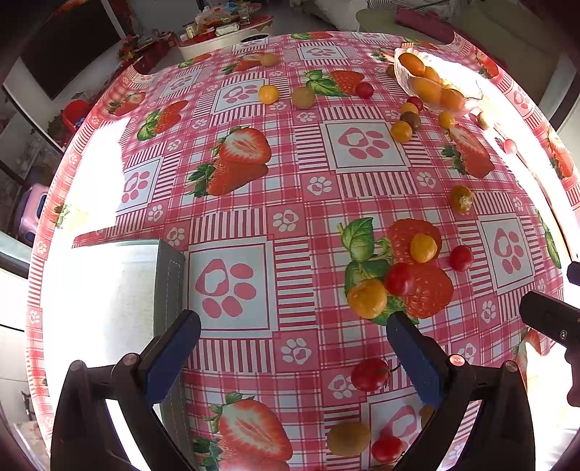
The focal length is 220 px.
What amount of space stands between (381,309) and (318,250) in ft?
0.193

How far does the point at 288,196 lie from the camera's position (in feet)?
0.564

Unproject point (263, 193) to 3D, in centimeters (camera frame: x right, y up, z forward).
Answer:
(-2.3, 4.3, 17.6)

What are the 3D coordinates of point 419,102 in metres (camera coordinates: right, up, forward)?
(0.143, 0.162, 0.181)

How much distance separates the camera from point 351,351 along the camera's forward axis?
0.130 m

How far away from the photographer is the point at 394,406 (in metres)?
0.112

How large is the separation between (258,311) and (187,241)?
0.274ft

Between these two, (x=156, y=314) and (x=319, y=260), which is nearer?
(x=156, y=314)

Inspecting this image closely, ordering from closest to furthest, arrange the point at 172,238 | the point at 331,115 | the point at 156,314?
1. the point at 156,314
2. the point at 172,238
3. the point at 331,115

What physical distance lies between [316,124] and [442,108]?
0.490ft

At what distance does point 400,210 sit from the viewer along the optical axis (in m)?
0.158

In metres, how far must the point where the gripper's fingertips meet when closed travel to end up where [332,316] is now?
0.029

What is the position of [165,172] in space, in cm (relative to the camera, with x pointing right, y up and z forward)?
(-13.5, 8.0, 20.1)

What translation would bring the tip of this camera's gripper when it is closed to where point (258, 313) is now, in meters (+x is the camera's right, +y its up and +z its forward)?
(-0.023, -0.009, 0.015)

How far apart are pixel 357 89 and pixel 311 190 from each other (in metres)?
0.148

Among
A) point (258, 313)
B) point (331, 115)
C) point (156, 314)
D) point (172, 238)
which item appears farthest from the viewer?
point (331, 115)

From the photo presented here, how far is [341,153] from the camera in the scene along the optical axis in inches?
7.13

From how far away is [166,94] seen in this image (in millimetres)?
277

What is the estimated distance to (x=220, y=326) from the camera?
0.144 metres

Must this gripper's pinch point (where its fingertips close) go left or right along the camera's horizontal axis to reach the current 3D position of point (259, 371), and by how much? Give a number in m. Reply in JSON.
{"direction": "left", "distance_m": 0.022}

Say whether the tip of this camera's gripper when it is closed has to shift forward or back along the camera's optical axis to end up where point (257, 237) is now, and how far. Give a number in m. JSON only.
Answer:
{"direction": "forward", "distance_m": 0.033}

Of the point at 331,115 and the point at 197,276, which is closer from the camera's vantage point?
the point at 197,276

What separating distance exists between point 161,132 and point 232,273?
23.0cm

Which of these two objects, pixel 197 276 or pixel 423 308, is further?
pixel 197 276

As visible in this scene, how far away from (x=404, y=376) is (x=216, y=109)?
330mm

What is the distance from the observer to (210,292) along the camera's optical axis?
15.2cm

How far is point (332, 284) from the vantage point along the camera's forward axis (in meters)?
0.146
